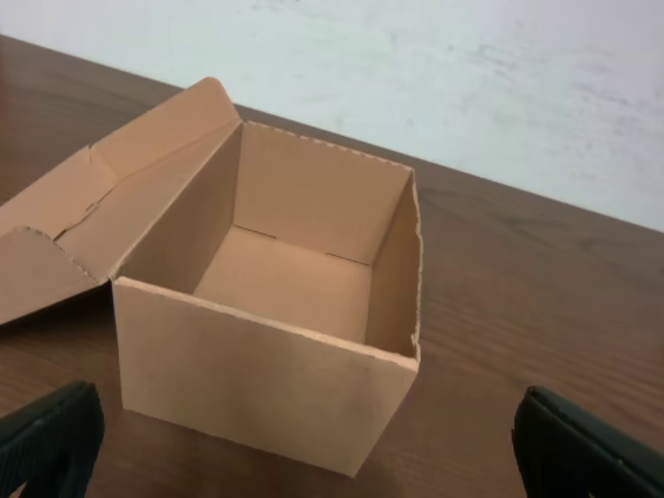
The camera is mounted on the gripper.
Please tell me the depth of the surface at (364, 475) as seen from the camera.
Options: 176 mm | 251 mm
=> 251 mm
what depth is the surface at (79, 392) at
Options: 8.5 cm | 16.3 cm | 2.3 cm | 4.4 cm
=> 8.5 cm
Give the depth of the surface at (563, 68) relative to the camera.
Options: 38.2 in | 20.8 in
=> 20.8 in
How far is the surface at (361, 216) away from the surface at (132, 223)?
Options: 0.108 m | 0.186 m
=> 0.186 m
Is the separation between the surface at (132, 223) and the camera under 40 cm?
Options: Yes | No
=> Yes
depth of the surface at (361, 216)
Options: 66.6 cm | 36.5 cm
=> 36.5 cm
